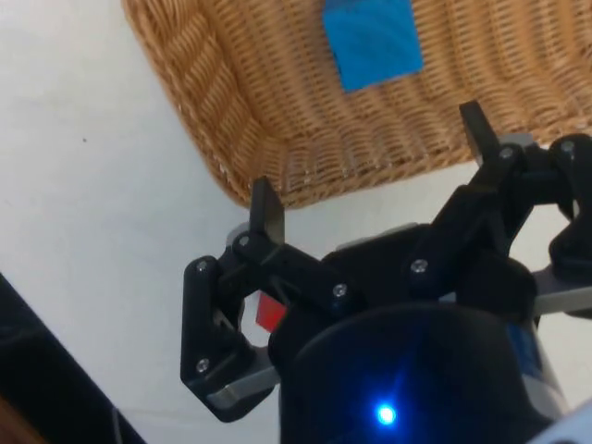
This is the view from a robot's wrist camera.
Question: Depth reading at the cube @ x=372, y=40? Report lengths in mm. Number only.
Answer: 317

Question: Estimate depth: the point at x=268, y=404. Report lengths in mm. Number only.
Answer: 682

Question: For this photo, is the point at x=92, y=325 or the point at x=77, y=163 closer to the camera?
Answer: point at x=77, y=163

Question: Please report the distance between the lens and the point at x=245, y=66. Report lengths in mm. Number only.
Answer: 394

